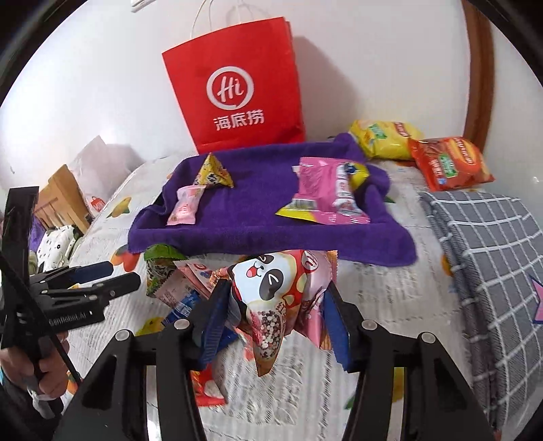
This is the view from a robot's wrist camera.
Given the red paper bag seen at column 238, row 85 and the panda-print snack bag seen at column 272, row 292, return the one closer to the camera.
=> panda-print snack bag
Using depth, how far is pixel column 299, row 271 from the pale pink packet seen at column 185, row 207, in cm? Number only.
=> 24.6
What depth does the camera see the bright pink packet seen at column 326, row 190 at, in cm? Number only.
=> 22.2
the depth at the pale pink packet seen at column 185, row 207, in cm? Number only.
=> 29.2
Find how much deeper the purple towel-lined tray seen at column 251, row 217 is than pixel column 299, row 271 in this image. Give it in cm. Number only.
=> 17.6
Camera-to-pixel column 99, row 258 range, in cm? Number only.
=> 28.1
